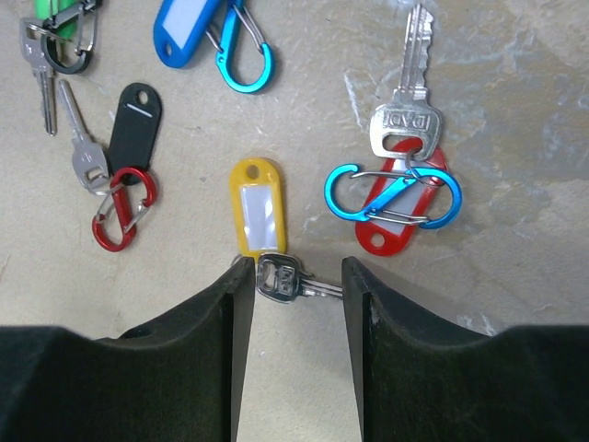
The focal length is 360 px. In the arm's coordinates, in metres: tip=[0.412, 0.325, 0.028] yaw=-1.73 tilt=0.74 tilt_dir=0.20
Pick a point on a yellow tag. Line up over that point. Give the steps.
Yellow tag: at (256, 216)
Going straight down, the gripper lands at: (305, 256)
Error right in the image: about -0.022 m
Error up in the image: about 0.018 m
Image right, in the arm's axes = (cos(yaw), sin(yaw)) = (cos(-1.73), sin(-1.73)) = (-0.159, -0.987)
Image up, in the arm's axes = (-sin(yaw), cos(yaw)) = (0.987, -0.159)
Move = error right * image right + error up * image up = -0.022 * (-0.159, -0.987) + 0.018 * (0.987, -0.159) = (0.021, 0.019) m
New position = tip + move = (0.412, 0.325) + (0.021, 0.019) = (0.433, 0.344) m
Length of the move = sqrt(0.021^2 + 0.019^2) = 0.028 m
Lined up already (within 0.02 m)? 0.028 >= 0.02, so no
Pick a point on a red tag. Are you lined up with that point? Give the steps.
Red tag: at (386, 241)
Going straight down, the gripper lands at: (305, 256)
Error right in the image: about 0.035 m
Error up in the image: about 0.010 m
Image right, in the arm's axes = (cos(yaw), sin(yaw)) = (cos(-1.73), sin(-1.73)) = (-0.159, -0.987)
Image up, in the arm's axes = (-sin(yaw), cos(yaw)) = (0.987, -0.159)
Move = error right * image right + error up * image up = 0.035 * (-0.159, -0.987) + 0.010 * (0.987, -0.159) = (0.004, -0.036) m
New position = tip + move = (0.412, 0.325) + (0.004, -0.036) = (0.416, 0.289) m
Length of the move = sqrt(0.004^2 + (-0.036)^2) = 0.036 m
Lined up (within 0.02 m)? 0.036 >= 0.02, so no
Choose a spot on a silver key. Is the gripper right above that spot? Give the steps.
Silver key: at (278, 279)
Going straight down, the gripper lands at: (305, 256)
Error right in the image: about -0.013 m
Error up in the image: about -0.010 m
Image right, in the arm's axes = (cos(yaw), sin(yaw)) = (cos(-1.73), sin(-1.73)) = (-0.159, -0.987)
Image up, in the arm's axes = (-sin(yaw), cos(yaw)) = (0.987, -0.159)
Move = error right * image right + error up * image up = -0.013 * (-0.159, -0.987) + (-0.010) * (0.987, -0.159) = (-0.008, 0.014) m
New position = tip + move = (0.412, 0.325) + (-0.008, 0.014) = (0.404, 0.339) m
Length of the move = sqrt((-0.008)^2 + 0.014^2) = 0.016 m
Lined up (within 0.02 m)? 0.016 < 0.02, so yes
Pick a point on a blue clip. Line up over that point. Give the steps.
Blue clip: at (391, 195)
Going straight down, the gripper lands at: (305, 256)
Error right in the image: about 0.036 m
Error up in the image: about 0.029 m
Image right, in the arm's axes = (cos(yaw), sin(yaw)) = (cos(-1.73), sin(-1.73)) = (-0.159, -0.987)
Image up, in the arm's axes = (-sin(yaw), cos(yaw)) = (0.987, -0.159)
Move = error right * image right + error up * image up = 0.036 * (-0.159, -0.987) + 0.029 * (0.987, -0.159) = (0.023, -0.040) m
New position = tip + move = (0.412, 0.325) + (0.023, -0.040) = (0.435, 0.285) m
Length of the move = sqrt(0.023^2 + (-0.040)^2) = 0.046 m
Lined up already (within 0.02 m)? 0.046 >= 0.02, so no
